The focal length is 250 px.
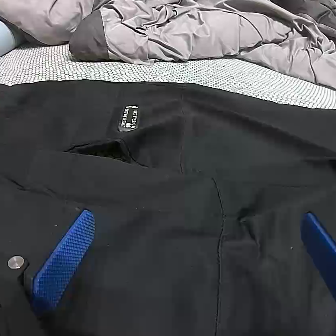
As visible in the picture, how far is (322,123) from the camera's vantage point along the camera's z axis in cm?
36.8

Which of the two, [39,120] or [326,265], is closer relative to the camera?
[326,265]

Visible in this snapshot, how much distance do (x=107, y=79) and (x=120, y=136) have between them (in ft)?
0.972

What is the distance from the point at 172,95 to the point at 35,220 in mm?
291

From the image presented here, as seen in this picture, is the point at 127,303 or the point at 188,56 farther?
the point at 188,56

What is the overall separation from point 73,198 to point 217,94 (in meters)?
0.293

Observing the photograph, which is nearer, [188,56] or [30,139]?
[30,139]

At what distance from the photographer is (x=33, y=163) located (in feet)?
0.811

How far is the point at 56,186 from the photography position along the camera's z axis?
228 millimetres

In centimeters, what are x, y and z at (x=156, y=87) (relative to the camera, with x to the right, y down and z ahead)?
(-2.2, -13.9, 41.4)

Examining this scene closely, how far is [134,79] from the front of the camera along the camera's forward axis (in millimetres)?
546

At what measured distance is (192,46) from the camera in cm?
66.5

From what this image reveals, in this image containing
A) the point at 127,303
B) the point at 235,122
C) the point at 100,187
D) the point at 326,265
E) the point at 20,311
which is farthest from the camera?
the point at 235,122

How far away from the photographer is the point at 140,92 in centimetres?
39.2

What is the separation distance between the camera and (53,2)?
0.602 m

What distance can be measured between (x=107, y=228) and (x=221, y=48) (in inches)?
26.90

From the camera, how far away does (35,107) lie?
0.332 m

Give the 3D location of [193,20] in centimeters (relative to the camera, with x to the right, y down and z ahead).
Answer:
(7.5, -48.6, 71.3)

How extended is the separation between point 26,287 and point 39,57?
0.702 meters

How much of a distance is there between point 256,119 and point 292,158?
88mm

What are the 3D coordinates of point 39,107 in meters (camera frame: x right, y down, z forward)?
(-0.199, -0.087, 0.334)

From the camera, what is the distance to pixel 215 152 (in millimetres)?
291

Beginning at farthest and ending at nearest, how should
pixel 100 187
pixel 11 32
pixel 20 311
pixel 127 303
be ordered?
pixel 11 32 → pixel 100 187 → pixel 127 303 → pixel 20 311
